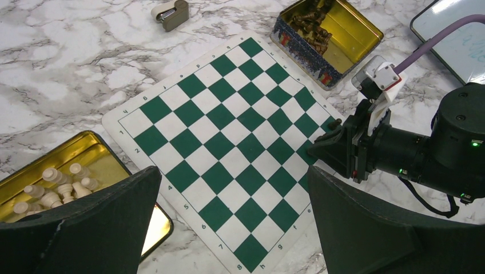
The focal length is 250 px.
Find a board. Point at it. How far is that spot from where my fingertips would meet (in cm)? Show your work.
Where the fingertips would meet: pixel (232, 171), depth: about 14.9 cm
Board: pixel (223, 125), depth: about 41.1 cm
Ahead = object depth - fingertip depth = 41.1 - 14.9 = 26.2 cm
Right of the fingertips: about -2.8 cm
Down from the fingertips: about -4.3 cm
Distance = sqrt(ahead^2 + right^2 + down^2) = sqrt(26.2^2 + (-2.8)^2 + (-4.3)^2) = 26.7 cm
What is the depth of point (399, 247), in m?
0.062
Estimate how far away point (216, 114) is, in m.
0.415
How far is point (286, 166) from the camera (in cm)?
40.9
